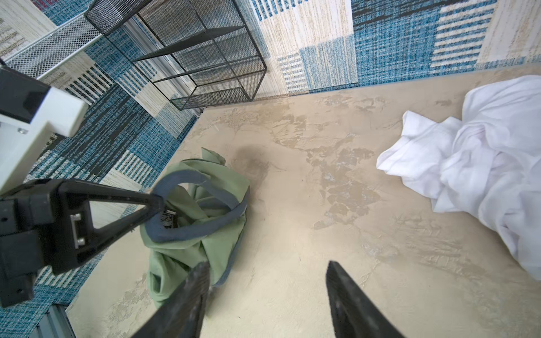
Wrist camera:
Question: Work out how far the green cloth at (175,256) is from the camera's viewpoint. A rough figure will do.
Answer: The depth is 25cm.

Question: What's the approach distance from the fingertips to the white cloth at (470,163)? A rough figure will do.
Answer: Roughly 14cm.

Question: left or right of the jaws: the green cloth at (175,256)
Answer: Easy: left.

